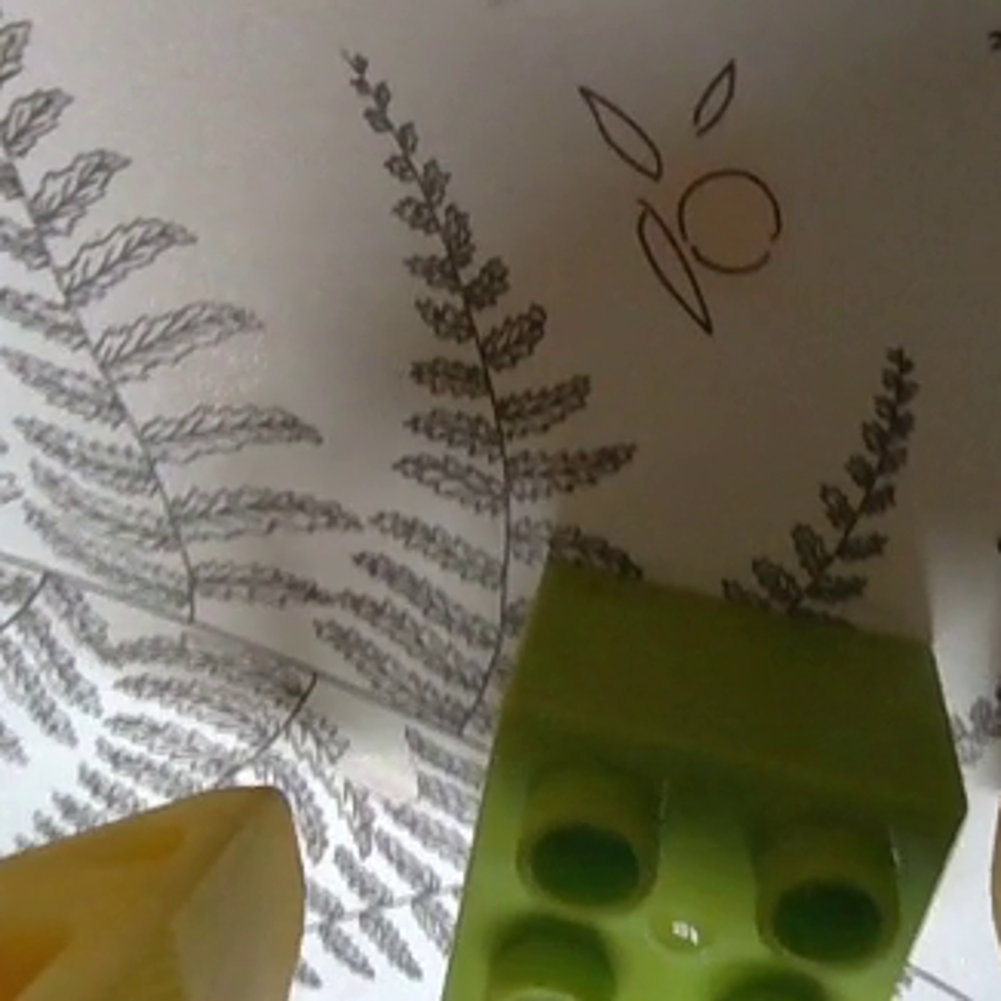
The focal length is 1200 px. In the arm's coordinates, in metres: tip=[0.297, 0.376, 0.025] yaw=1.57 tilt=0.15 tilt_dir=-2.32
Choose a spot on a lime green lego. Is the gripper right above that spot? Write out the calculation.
Lime green lego: pixel (723, 809)
Spot straight below the gripper: (647, 836)
Gap right in the image ≈ 0.006 m
Gap up in the image ≈ 0.010 m
Image right, in the arm's axes = (cos(yaw), sin(yaw)) = (cos(1.57), sin(1.57)) = (0.001, 1.000)
Image up, in the arm's axes = (-sin(yaw), cos(yaw)) = (-1.000, 0.001)
Move = gap right × image right + gap up × image up = 0.006 × (0.001, 1.000) + 0.010 × (-1.000, 0.001) = (-0.010, 0.006) m
Target = tip + move = (0.297, 0.376) + (-0.010, 0.006) = (0.287, 0.382) m
Length of the move = √((-0.010)² + 0.006²) = 0.012 m
Lined up (within 0.02 m)? 0.012 < 0.02, so yes
